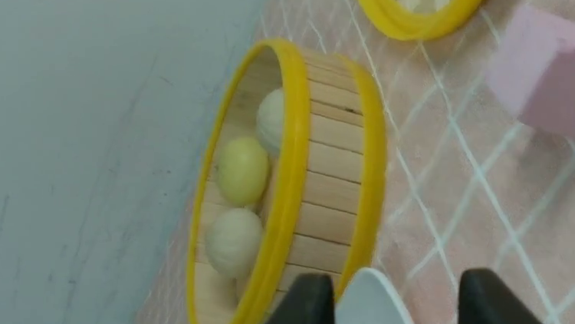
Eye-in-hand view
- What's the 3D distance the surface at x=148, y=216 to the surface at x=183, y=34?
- 28.1cm.
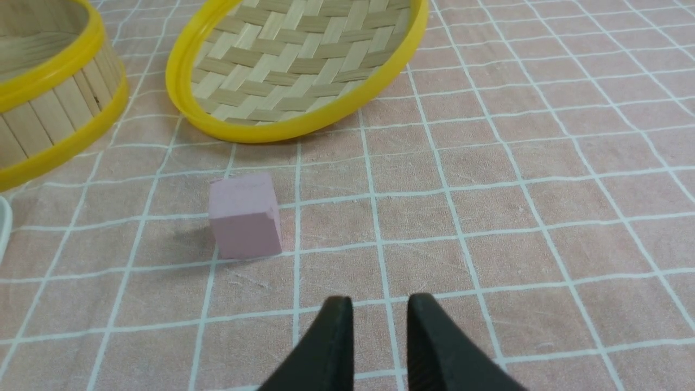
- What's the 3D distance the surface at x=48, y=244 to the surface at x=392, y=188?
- 21.5cm.
